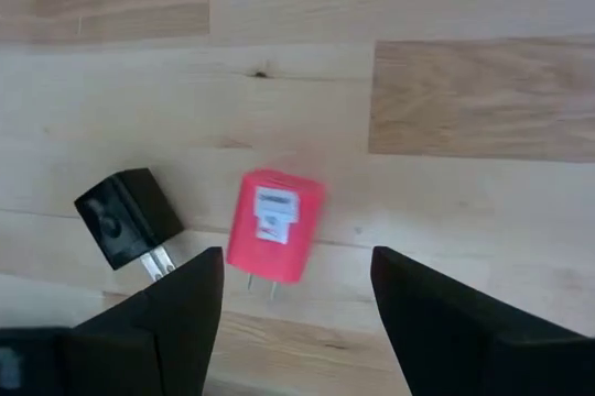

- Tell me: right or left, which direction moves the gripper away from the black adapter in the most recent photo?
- Right
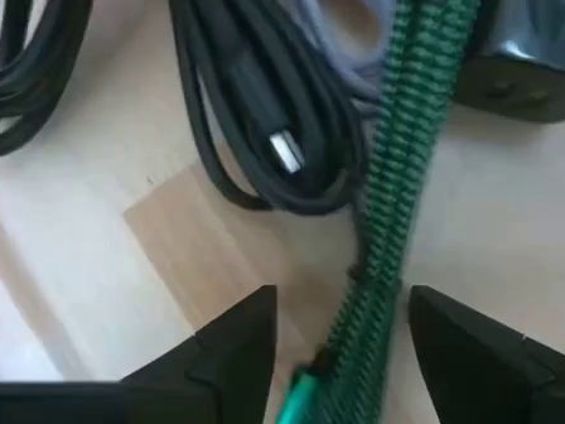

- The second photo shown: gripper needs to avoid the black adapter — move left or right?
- Left
